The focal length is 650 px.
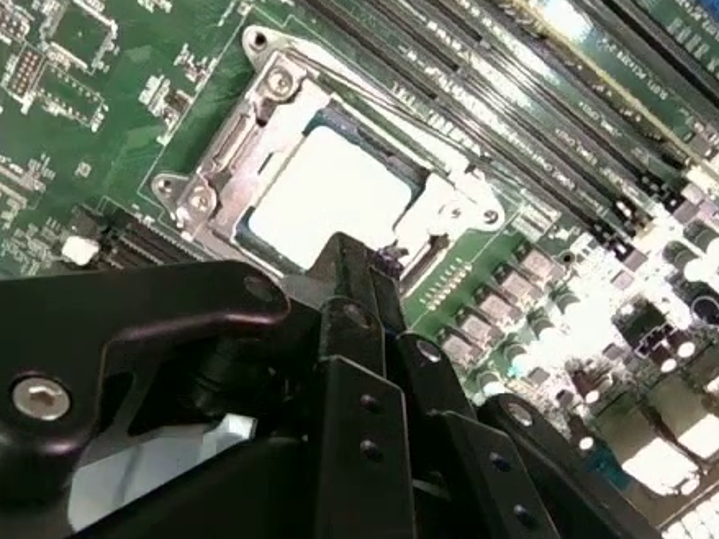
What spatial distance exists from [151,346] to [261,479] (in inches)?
0.98

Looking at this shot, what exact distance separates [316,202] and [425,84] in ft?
0.160

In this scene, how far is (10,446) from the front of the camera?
0.061 m

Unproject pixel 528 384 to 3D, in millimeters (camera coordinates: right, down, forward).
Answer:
(64, 44, 252)

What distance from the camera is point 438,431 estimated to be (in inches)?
3.98

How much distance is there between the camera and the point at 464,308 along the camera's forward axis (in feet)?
0.776

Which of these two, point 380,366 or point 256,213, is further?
point 256,213

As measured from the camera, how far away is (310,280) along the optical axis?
137mm

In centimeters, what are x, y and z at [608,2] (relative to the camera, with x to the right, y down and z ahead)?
(6.9, -7.4, 19.1)

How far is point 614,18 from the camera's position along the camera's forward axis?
0.191 m

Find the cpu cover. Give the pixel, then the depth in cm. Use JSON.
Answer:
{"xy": [213, 167], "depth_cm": 20.7}

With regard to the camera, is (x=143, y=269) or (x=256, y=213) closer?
(x=143, y=269)

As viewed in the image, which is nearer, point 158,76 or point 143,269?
point 143,269

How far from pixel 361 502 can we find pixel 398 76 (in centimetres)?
15.4

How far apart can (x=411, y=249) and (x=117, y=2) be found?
11.9 centimetres

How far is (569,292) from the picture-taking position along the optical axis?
236mm

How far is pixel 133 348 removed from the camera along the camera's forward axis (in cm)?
8.5

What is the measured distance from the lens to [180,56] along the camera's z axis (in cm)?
19.9
